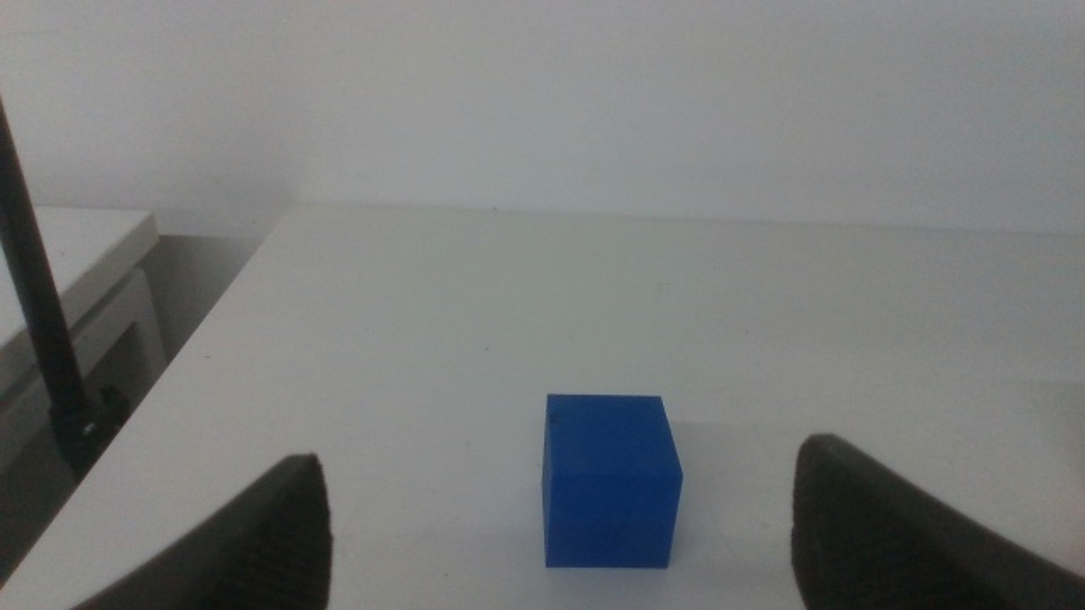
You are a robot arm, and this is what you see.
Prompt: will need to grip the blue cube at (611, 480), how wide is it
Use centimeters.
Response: About 5.3 cm across.

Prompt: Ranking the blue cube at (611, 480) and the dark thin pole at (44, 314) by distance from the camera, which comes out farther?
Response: The dark thin pole is the farther one.

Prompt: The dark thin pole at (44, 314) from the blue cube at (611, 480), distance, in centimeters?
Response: They're about 34.5 cm apart.

